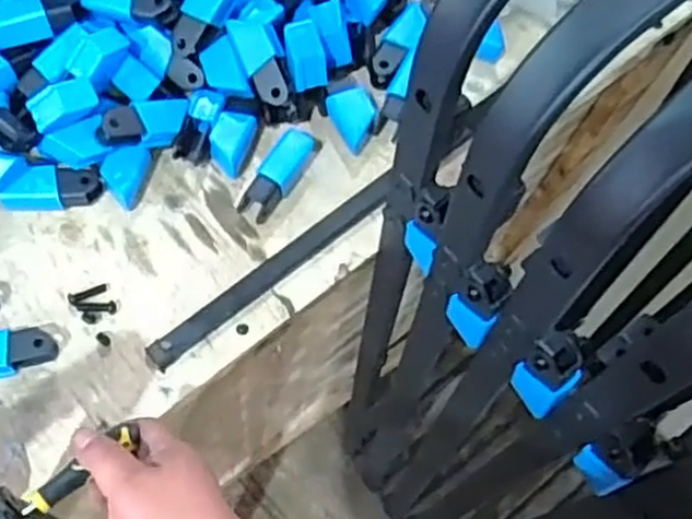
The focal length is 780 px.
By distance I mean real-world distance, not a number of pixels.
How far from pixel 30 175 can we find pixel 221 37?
0.211 metres

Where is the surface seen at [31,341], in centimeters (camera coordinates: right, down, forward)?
(-25.9, 6.7, 60.9)

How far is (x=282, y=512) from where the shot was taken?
132.3 cm

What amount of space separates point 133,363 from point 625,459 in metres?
0.375

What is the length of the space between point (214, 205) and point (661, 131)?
15.91 inches

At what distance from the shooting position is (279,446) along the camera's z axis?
1.311 meters

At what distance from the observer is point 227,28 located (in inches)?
27.59

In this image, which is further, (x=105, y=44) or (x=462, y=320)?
(x=105, y=44)

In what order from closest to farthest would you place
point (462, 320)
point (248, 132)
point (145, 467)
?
1. point (145, 467)
2. point (462, 320)
3. point (248, 132)

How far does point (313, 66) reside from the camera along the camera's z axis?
0.697 meters

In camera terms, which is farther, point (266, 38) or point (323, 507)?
point (323, 507)

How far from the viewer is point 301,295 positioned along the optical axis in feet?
2.204

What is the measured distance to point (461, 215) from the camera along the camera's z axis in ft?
1.660

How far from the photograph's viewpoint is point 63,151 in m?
0.658

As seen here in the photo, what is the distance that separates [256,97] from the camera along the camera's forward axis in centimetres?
70.8

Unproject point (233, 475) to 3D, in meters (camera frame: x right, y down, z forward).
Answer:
(-0.190, 0.366, 1.276)

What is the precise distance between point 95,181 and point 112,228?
4.5 centimetres

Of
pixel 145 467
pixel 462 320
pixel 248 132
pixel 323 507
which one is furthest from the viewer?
pixel 323 507

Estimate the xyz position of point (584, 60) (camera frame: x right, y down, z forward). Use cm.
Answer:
(11.4, -9.6, 41.0)

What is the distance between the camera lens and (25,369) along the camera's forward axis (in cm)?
62.6

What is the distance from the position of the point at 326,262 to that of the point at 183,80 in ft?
0.696

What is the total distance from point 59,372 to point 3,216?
0.536 feet
